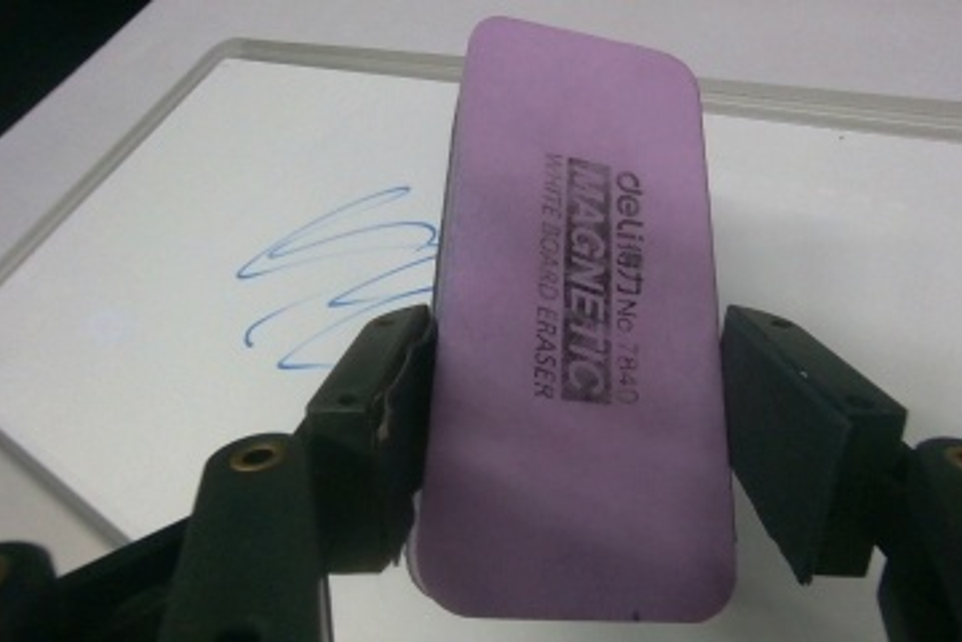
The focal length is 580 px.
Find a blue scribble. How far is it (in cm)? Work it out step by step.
Location: (351, 236)
Edges: (244, 343), (426, 222)
Apparent size = √((426 - 244)² + (343 - 222)²) = 219 px
True size ≈ 8.8 cm
Depth = focal length × true size / apparent size = 580 × 8.8 / 219 = 23.3 cm
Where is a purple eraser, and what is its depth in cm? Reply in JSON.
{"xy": [575, 528], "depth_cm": 8.3}
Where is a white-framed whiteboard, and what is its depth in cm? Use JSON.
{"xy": [241, 236], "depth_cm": 26.8}
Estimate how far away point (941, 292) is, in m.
0.166
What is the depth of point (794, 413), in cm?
7.6
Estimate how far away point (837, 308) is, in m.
0.172
